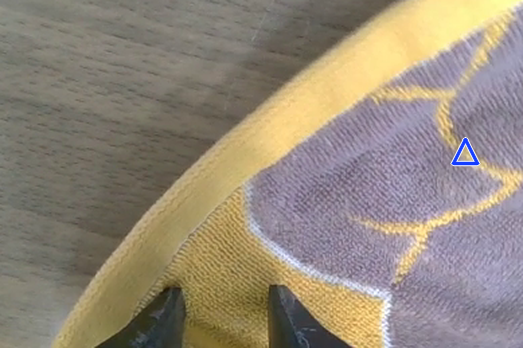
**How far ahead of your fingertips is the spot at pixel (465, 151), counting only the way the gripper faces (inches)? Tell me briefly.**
I'd say 1.1 inches.

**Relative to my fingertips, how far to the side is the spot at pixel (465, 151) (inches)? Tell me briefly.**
2.8 inches right, roughly.

